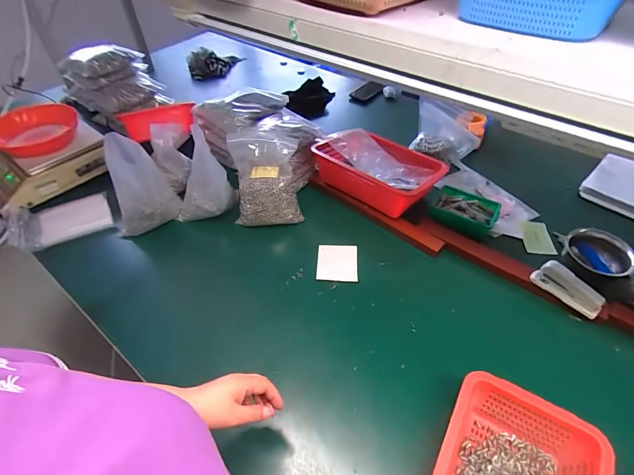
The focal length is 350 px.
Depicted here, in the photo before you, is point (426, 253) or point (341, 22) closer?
point (341, 22)

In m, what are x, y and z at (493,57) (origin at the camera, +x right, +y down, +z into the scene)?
(0.200, -0.203, 0.398)

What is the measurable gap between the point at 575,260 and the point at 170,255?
0.980 meters

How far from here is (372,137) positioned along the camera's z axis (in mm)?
1070

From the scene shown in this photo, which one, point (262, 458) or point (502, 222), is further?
point (502, 222)

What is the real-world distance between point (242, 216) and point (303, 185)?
22.5cm

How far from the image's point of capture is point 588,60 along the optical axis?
0.397 meters

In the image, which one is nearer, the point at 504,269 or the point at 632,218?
the point at 504,269

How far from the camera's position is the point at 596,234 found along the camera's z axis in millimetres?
760

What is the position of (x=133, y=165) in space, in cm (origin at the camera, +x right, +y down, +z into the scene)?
(-44.3, -17.5, 85.3)

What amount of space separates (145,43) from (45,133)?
1.311 metres

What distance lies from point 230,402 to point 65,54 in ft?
5.539

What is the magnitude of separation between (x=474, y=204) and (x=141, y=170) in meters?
0.826

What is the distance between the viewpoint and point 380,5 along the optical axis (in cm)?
50.8

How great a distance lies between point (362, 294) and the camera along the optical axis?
2.531ft

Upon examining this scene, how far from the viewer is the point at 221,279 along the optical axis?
92.0 cm

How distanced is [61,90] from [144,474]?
74.91 inches

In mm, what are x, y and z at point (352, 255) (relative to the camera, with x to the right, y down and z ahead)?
(86, 42, 850)

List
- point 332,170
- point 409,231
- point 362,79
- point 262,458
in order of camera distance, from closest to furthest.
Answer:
point 262,458, point 409,231, point 332,170, point 362,79

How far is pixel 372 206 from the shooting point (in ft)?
3.023

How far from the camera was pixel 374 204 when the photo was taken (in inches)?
36.14

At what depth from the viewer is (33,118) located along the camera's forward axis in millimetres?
1102

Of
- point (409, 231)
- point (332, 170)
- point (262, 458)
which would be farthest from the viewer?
point (332, 170)
